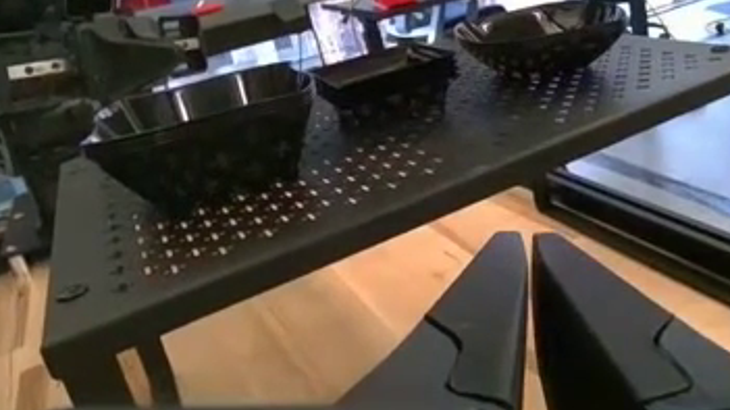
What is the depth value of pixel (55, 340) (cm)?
22.0 centimeters
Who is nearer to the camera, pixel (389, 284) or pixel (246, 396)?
pixel (246, 396)
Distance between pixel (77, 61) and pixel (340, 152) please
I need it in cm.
34.2 centimeters
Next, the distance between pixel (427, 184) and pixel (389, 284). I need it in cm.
26.5 centimeters
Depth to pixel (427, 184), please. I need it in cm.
25.3 centimeters
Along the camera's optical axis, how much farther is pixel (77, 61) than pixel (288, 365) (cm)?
11.6 centimeters
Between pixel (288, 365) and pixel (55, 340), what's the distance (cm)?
24.0 centimeters
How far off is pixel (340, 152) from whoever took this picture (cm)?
31.4 centimeters
